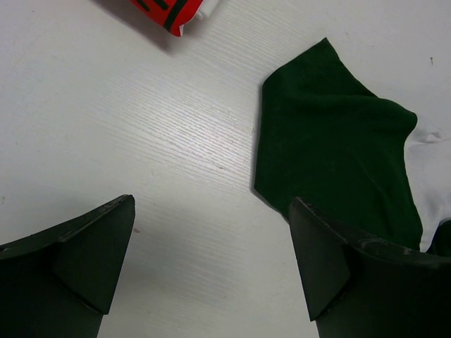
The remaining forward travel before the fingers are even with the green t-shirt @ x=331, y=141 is 13.9 cm.
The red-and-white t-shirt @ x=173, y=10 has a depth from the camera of 22.0 cm.
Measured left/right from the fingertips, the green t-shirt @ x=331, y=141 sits 12.8 cm to the right.
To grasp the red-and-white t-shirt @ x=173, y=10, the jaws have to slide left.
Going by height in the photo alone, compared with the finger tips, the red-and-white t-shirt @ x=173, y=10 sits higher.
